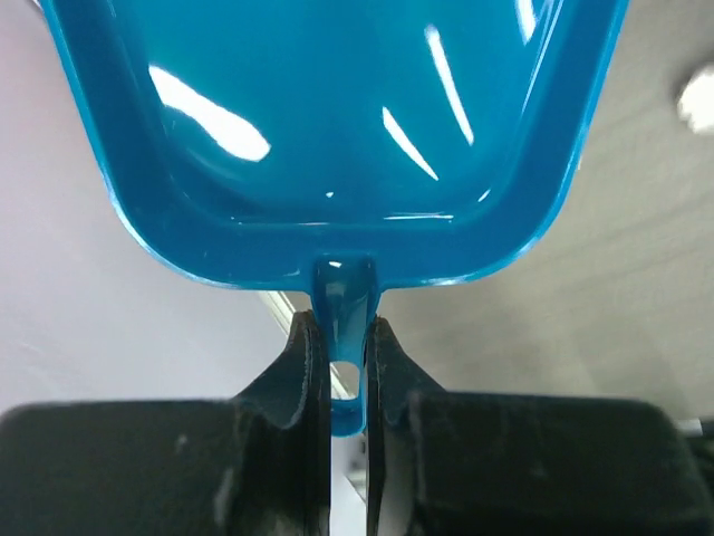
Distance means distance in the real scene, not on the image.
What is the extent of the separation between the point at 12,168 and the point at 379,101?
33.9 cm

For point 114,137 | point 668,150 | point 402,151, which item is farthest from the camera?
point 668,150

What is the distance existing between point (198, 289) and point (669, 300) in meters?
0.384

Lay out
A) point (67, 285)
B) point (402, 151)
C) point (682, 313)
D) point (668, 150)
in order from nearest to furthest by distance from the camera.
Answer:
point (402, 151), point (668, 150), point (682, 313), point (67, 285)

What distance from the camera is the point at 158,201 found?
120mm

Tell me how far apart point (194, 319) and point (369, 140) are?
1.083 ft

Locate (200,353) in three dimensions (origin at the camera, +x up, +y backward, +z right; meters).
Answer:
(-0.075, -0.396, -0.143)

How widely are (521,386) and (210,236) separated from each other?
316 mm

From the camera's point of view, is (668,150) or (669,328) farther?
(669,328)

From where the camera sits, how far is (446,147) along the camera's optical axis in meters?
0.126

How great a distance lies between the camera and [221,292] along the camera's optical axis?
1.437 ft

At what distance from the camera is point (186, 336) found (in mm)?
392

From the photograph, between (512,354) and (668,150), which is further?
(512,354)

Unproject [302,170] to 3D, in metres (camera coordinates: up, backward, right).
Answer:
(0.029, -0.128, -0.016)

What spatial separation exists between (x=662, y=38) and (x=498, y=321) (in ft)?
0.677

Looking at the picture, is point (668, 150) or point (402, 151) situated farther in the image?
point (668, 150)

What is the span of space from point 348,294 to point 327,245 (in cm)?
1.6

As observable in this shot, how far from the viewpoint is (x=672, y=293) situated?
0.290 metres

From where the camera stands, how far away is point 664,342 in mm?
306

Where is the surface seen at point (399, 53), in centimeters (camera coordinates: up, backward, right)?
(5.6, -11.2, 1.1)

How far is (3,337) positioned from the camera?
0.934ft

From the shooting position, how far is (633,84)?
0.248m

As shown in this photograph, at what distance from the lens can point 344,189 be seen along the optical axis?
13.1cm
